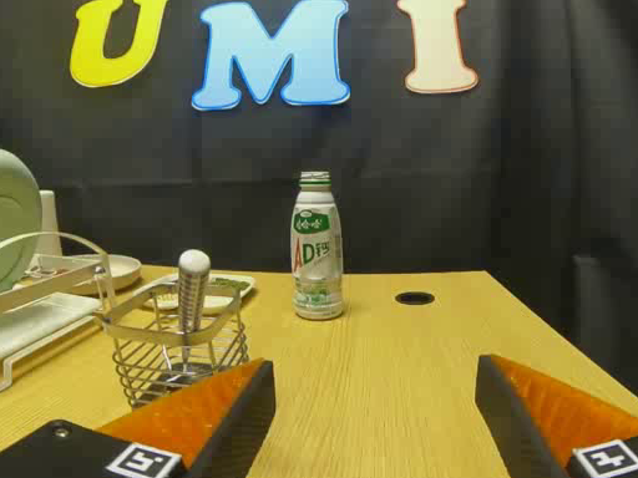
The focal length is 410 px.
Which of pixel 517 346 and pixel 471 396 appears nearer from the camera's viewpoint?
pixel 471 396

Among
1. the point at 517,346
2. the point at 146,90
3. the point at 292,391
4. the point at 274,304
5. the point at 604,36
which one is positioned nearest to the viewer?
the point at 292,391

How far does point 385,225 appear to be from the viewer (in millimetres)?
821

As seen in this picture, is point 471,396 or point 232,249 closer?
point 471,396

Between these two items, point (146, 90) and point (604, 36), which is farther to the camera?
point (146, 90)

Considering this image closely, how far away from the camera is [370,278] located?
0.636m

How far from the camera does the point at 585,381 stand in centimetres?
22.8

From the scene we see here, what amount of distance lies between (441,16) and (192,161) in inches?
26.62

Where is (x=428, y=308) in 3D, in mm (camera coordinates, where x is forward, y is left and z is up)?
(458, -124, -94)

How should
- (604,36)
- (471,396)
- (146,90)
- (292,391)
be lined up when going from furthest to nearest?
(146,90) → (604,36) → (292,391) → (471,396)

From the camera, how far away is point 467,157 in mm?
793

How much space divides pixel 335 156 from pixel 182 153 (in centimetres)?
33.1

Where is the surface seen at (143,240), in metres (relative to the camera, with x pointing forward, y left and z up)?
(0.841, 0.386, -0.012)

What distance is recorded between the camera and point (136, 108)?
82.8 cm

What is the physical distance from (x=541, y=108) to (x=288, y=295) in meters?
0.697

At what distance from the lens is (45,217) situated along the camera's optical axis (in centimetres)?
67.8

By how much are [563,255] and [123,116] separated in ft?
3.423

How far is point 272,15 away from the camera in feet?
2.617

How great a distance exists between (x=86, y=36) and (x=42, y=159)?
382 mm

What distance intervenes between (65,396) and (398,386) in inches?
9.72

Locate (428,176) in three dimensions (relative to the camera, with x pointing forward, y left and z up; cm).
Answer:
(80.6, -22.2, 14.7)

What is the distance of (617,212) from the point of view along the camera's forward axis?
2.045 ft

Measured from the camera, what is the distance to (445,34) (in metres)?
0.779
